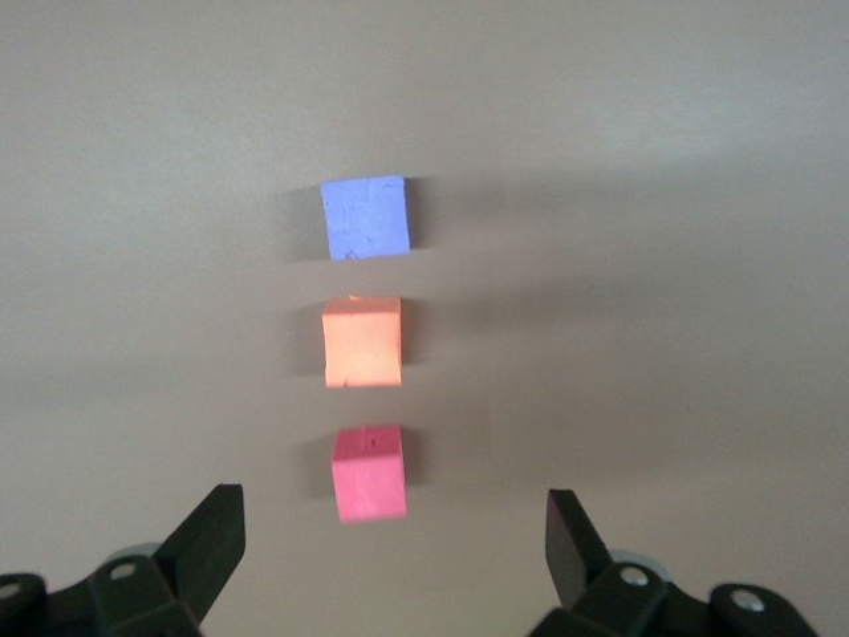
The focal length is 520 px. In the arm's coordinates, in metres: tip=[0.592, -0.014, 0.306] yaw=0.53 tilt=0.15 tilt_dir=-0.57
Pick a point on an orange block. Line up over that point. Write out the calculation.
Orange block: pixel (361, 325)
Where the gripper would land: (393, 330)
Gap right in the image ≈ -0.026 m
Gap up in the image ≈ 0.004 m
Image right, in the arm's axes = (cos(yaw), sin(yaw)) = (cos(0.53), sin(0.53)) = (0.863, 0.506)
Image up, in the arm's axes = (-sin(yaw), cos(yaw)) = (-0.506, 0.863)
Move = gap right × image right + gap up × image up = -0.026 × (0.863, 0.506) + 0.004 × (-0.506, 0.863) = (-0.024, -0.010) m
Target = tip + move = (0.592, -0.014) + (-0.024, -0.010) = (0.568, -0.024) m
Length of the move = √((-0.024)² + (-0.010)²) = 0.026 m
Already lined up (within 0.02 m)? 0.026 ≥ 0.02, so no
